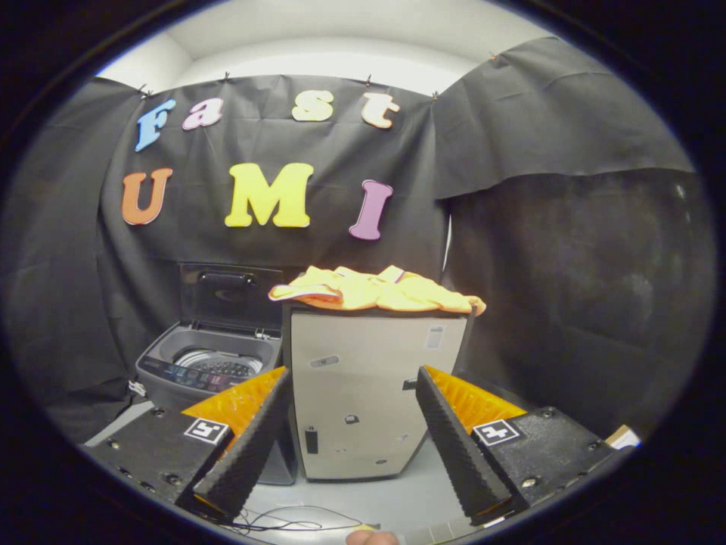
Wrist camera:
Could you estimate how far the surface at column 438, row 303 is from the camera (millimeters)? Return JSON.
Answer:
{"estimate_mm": 427}
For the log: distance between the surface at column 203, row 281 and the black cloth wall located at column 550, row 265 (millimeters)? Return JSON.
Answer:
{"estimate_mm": 1009}
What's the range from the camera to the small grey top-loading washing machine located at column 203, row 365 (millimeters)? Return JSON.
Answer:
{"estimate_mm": 610}
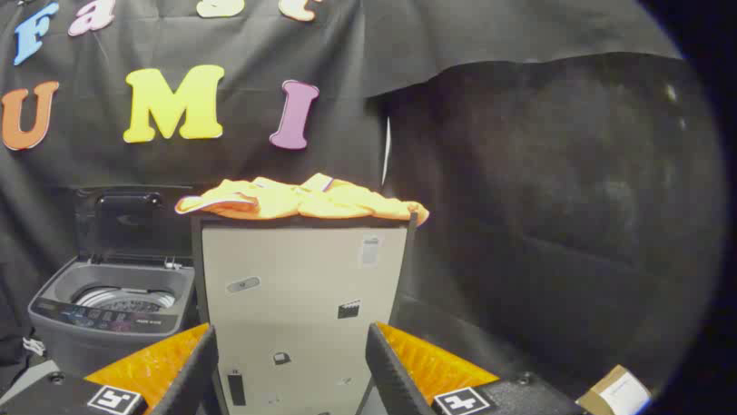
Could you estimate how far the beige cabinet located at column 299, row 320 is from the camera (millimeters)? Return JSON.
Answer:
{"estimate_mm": 505}
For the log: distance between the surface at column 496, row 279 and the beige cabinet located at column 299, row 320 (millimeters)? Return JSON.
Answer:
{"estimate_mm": 518}
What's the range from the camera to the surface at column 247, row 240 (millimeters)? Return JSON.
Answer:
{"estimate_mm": 421}
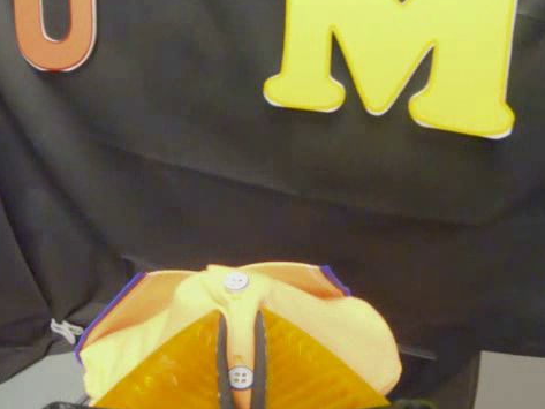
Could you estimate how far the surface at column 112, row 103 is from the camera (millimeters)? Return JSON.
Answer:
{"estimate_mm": 641}
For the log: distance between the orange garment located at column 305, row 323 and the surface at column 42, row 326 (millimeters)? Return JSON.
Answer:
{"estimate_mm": 1386}
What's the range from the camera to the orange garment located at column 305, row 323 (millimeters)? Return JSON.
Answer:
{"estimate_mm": 139}
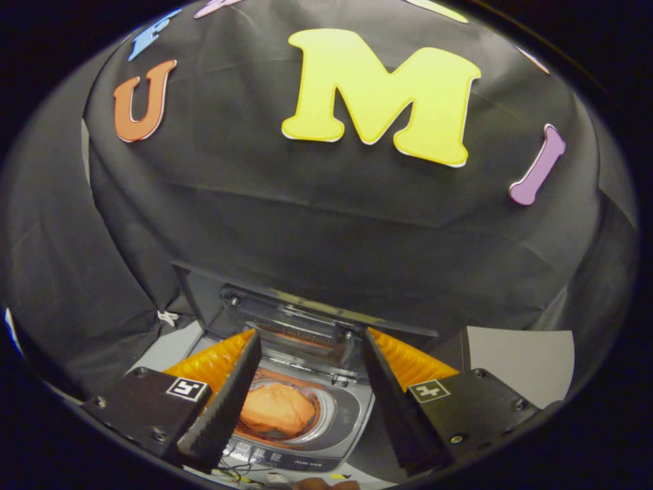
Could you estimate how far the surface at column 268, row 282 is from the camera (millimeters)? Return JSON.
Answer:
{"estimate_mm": 743}
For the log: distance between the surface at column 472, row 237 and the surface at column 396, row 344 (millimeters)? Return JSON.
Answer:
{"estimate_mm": 499}
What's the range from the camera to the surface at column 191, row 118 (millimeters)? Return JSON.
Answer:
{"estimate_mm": 346}
